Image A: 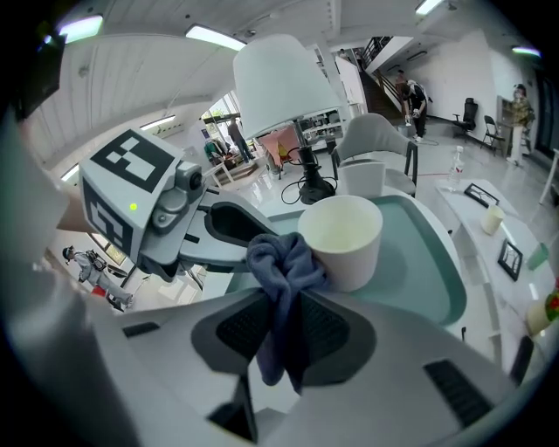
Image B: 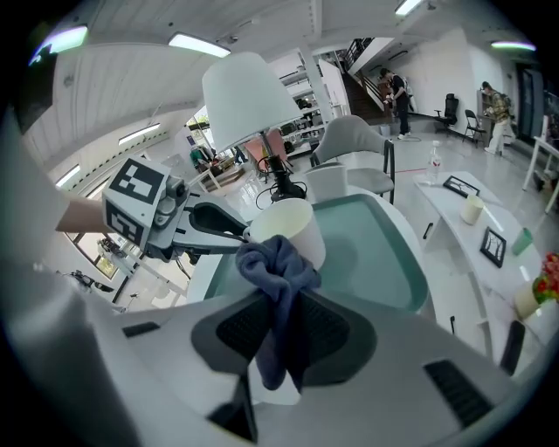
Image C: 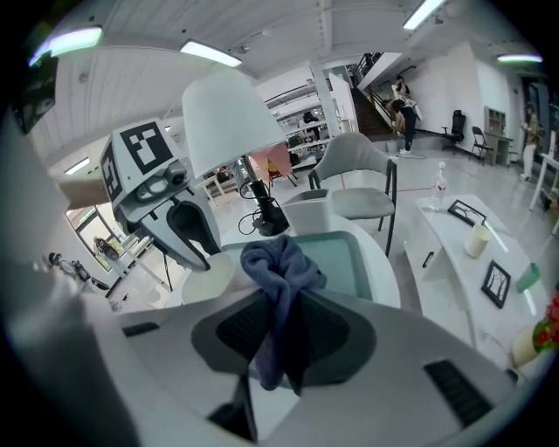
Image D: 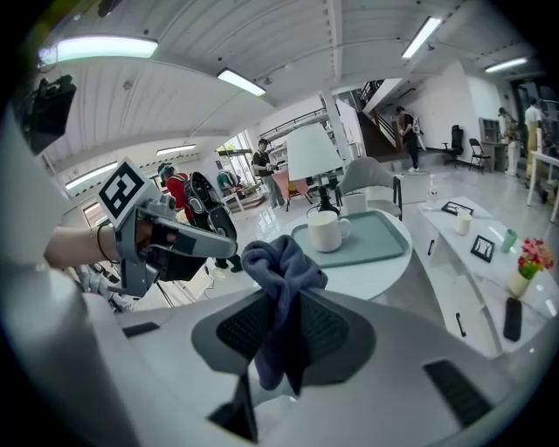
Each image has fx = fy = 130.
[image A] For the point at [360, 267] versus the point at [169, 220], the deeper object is the point at [360, 267].
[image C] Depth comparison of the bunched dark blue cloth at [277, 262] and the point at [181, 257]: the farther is the point at [181, 257].
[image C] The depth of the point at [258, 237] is 343 millimetres.
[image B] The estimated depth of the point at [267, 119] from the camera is 189 millimetres.
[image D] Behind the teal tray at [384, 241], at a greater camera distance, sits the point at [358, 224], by 116 millimetres.
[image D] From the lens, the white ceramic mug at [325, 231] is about 328 millimetres away.
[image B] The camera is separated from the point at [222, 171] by 3953 millimetres.
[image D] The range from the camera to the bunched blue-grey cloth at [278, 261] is 108 millimetres.
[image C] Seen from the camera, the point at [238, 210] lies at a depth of 2436 millimetres.
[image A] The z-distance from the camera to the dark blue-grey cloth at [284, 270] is 107 millimetres.
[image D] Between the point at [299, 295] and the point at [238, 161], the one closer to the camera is the point at [299, 295].
